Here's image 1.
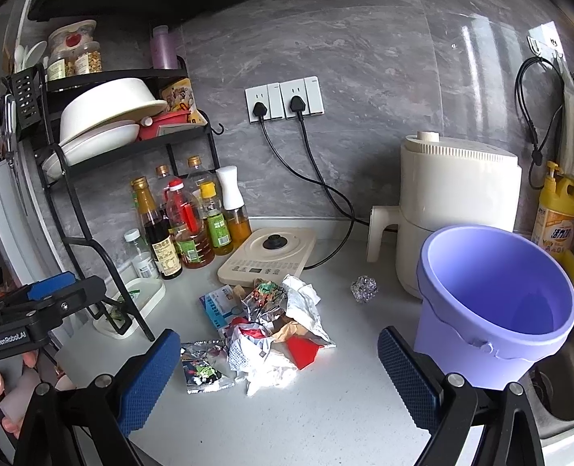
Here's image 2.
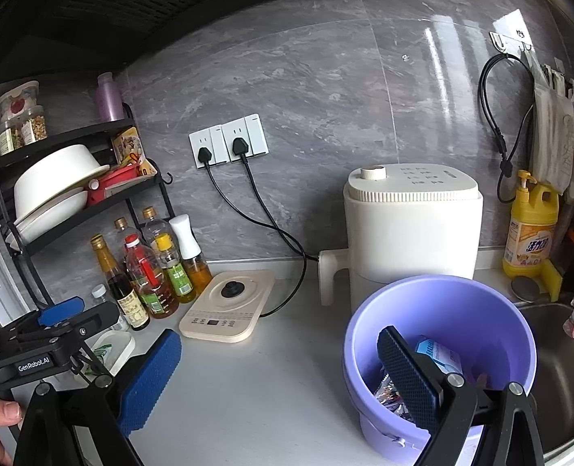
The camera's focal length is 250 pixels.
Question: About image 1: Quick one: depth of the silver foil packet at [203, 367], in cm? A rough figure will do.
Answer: about 27 cm

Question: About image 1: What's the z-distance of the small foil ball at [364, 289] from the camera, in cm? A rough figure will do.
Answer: about 38 cm

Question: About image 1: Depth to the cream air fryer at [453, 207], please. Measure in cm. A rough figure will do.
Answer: about 28 cm

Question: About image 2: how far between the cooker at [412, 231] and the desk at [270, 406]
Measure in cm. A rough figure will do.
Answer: about 31 cm

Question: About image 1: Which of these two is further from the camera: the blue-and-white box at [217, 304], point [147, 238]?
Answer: point [147, 238]

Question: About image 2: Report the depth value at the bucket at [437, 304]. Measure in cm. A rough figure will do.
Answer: about 25 cm

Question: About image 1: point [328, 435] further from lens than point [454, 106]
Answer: no

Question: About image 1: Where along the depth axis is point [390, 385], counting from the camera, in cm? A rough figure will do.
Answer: about 25 cm

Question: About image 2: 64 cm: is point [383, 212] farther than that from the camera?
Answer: no

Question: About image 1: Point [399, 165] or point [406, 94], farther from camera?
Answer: point [399, 165]

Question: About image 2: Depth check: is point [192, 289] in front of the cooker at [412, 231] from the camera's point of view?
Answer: no

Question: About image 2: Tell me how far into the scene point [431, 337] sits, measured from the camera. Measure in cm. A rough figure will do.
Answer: about 27 cm

